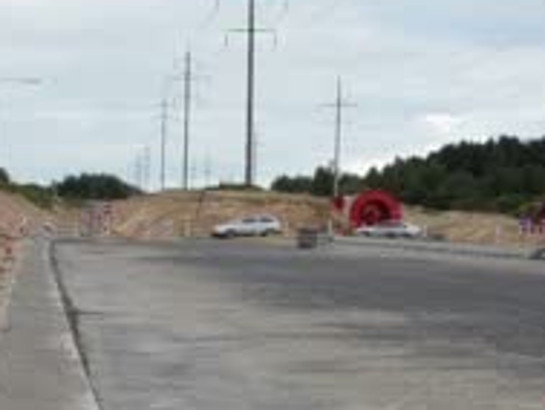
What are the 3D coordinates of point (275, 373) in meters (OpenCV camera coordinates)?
(0.03, 1.63, 14.48)

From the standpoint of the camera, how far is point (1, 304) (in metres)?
22.2

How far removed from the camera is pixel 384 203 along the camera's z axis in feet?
209

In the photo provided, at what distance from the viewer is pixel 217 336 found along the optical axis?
60.5 feet

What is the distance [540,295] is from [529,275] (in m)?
8.59

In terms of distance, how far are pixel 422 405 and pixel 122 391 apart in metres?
2.65

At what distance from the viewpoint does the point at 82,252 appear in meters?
49.1

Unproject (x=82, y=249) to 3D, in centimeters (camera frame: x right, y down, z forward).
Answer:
(-667, 155, 5216)

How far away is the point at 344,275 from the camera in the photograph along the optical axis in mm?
34716

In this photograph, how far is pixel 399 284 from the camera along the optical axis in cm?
3103

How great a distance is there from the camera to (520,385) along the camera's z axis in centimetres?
1381

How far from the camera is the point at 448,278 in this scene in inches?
1326

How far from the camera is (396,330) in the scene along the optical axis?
1945cm

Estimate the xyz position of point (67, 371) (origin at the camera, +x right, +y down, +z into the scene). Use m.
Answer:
(-1.86, 1.51, 13.48)
